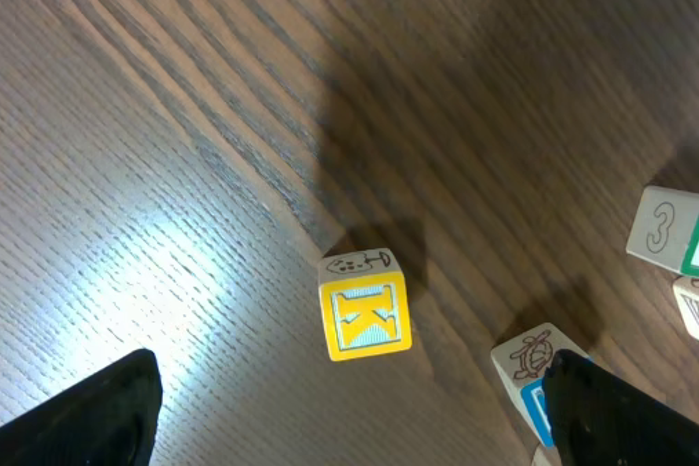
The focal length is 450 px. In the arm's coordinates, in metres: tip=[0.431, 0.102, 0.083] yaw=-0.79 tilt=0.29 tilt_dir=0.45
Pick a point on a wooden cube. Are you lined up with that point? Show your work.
Wooden cube: pixel (363, 291)
Spot straight below the gripper: (329, 286)
Offset right in the picture ~ 0.011 m
Offset up in the picture ~ -0.002 m
Picture right, in the arm's axes = (cos(yaw), sin(yaw)) = (cos(-0.79), sin(-0.79)) = (0.704, -0.710)
Picture up, in the arm's axes = (-sin(yaw), cos(yaw)) = (0.710, 0.704)
Move = offset right * picture right + offset up * picture up = 0.011 * (0.704, -0.710) + (-0.002) * (0.710, 0.704) = (0.006, -0.009) m
Goal = tip + move = (0.431, 0.102) + (0.006, -0.009) = (0.437, 0.093) m
Length of the move = sqrt(0.006**2 + (-0.009)**2) = 0.011 m
Lined up (within 0.02 m)? 0.011 < 0.02, so yes
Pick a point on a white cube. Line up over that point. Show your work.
White cube: pixel (521, 356)
Spot straight below the gripper: (329, 286)
Offset right in the picture ~ 0.079 m
Offset up in the picture ~ -0.038 m
Picture right, in the arm's axes = (cos(yaw), sin(yaw)) = (cos(-0.79), sin(-0.79)) = (0.704, -0.710)
Picture up, in the arm's axes = (-sin(yaw), cos(yaw)) = (0.710, 0.704)
Move = offset right * picture right + offset up * picture up = 0.079 * (0.704, -0.710) + (-0.038) * (0.710, 0.704) = (0.029, -0.083) m
Goal = tip + move = (0.431, 0.102) + (0.029, -0.083) = (0.460, 0.019) m
Length of the move = sqrt(0.029**2 + (-0.083)**2) = 0.088 m
Lined up before moving (within 0.02 m)? 0.088 >= 0.02, so no
